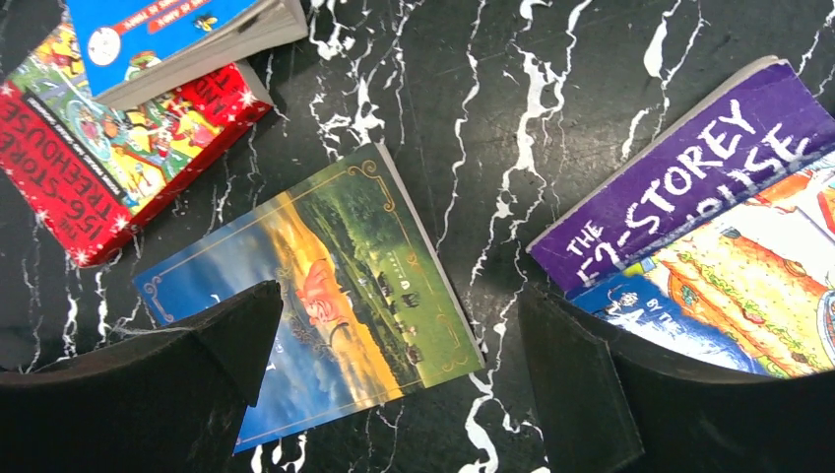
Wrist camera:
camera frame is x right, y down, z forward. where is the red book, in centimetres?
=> (-22.2, -5.4, 29.5)
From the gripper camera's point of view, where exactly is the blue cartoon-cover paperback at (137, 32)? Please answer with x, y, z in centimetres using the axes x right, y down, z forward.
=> (-16.1, -11.9, 24.1)
